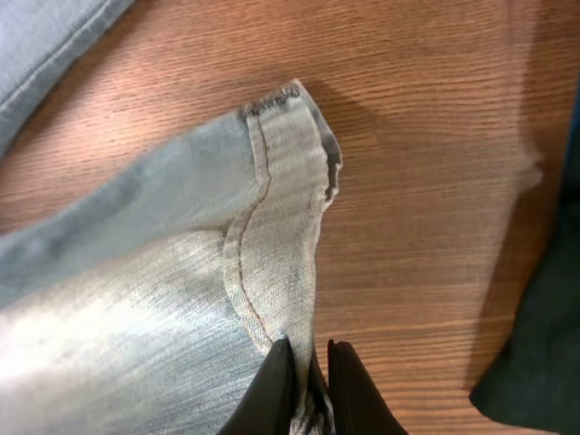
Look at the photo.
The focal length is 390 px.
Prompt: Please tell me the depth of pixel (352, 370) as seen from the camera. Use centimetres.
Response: ~7.4 centimetres

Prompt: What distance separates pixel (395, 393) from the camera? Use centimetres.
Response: ~28.1 centimetres

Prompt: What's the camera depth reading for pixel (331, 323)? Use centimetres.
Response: ~27.1 centimetres

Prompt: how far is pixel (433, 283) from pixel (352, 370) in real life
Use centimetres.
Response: ~19.6 centimetres

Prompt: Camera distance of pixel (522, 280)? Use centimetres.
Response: ~24.1 centimetres

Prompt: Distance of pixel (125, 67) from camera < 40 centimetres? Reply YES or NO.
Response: YES

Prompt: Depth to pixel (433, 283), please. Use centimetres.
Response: ~25.1 centimetres

